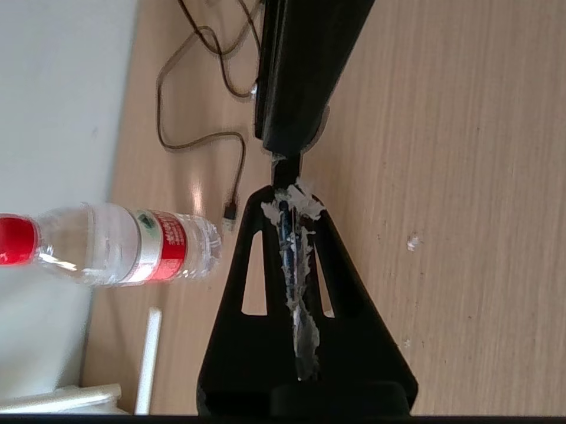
farther object (pixel (558, 363) | pixel (203, 129)): pixel (203, 129)
pixel (438, 36) distance from pixel (558, 363) (cm): 27
Euclidean distance pixel (197, 80) to pixel (203, 129) (cm): 6
estimated 3D distance, pixel (10, 319) to pixel (71, 155) (cm): 20
